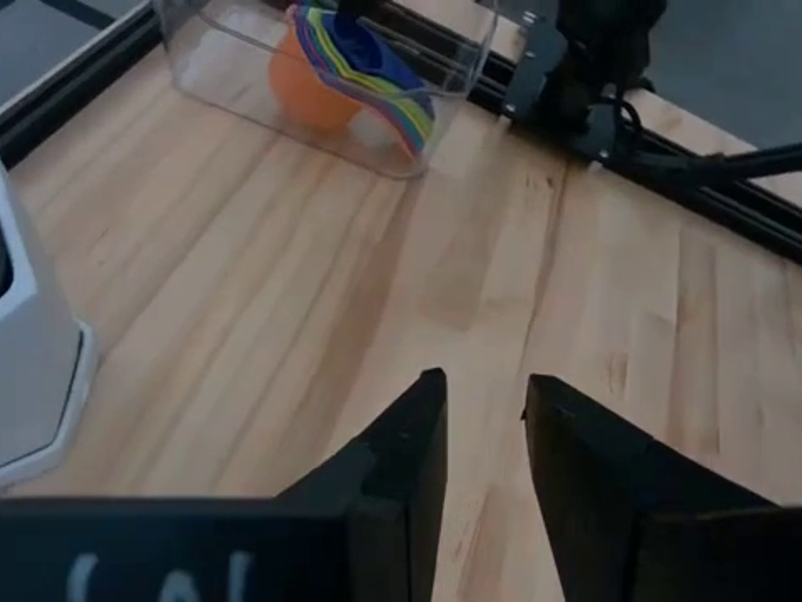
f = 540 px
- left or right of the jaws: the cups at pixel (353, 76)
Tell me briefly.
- Should be left.
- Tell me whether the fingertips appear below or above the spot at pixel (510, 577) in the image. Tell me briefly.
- In the image, the fingertips are above the spot at pixel (510, 577).
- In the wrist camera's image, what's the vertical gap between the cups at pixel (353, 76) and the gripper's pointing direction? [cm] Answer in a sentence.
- Offset is 8.1cm up.
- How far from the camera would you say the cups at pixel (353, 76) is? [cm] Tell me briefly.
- 42.3cm, roughly.
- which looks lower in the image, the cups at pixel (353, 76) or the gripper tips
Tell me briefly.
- In the image, the gripper tips appear lower than the cups at pixel (353, 76).
